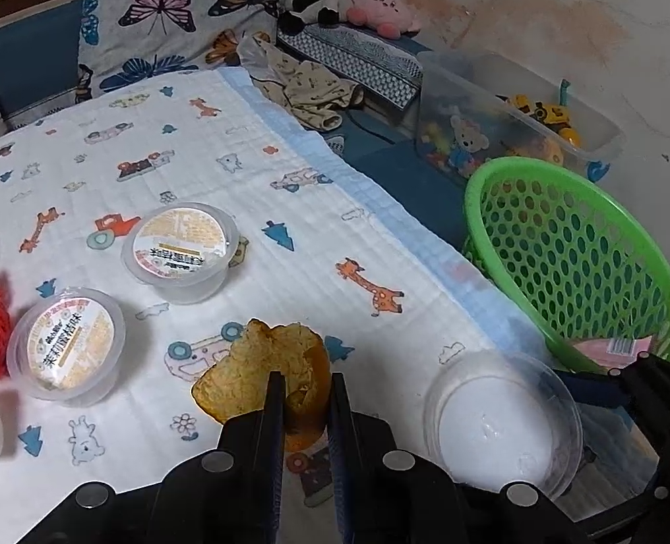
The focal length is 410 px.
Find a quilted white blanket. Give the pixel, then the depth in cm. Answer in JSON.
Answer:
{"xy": [237, 151], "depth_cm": 35.3}

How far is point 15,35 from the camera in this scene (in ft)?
2.286

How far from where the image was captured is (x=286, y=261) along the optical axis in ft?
0.887

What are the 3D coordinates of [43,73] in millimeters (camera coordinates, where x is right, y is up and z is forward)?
(-780, 558, 802)

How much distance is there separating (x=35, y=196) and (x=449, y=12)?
3.676 ft

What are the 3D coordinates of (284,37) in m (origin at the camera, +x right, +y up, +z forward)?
(-0.145, 0.744, 1.129)

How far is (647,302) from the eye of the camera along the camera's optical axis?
1.159 feet

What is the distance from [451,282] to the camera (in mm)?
275

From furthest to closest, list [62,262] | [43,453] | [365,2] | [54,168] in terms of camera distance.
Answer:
[365,2]
[54,168]
[62,262]
[43,453]

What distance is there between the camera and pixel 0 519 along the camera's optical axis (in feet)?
0.412

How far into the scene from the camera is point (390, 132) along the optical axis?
1.016m

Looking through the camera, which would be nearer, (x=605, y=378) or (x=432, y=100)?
(x=605, y=378)

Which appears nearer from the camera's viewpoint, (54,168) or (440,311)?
(440,311)

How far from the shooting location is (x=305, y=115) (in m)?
0.973

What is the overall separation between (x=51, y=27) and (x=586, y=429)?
1.314m

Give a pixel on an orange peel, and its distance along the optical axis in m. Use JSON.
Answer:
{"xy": [263, 362], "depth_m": 0.127}

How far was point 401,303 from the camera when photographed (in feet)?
0.849

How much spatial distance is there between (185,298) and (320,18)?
1.147 m

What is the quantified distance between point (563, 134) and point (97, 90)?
114.1cm
